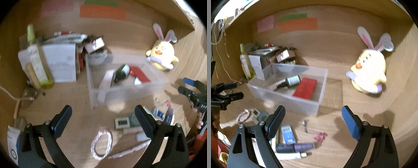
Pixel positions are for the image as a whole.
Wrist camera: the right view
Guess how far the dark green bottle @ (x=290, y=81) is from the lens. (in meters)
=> 0.290m.
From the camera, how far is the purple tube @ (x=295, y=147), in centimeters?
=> 13.2cm.
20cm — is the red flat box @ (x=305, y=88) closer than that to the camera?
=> No.
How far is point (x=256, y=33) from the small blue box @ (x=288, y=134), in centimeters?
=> 58.7cm.
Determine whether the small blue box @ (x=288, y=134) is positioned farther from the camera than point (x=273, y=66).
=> No.
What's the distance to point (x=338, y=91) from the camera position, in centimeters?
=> 30.4cm.
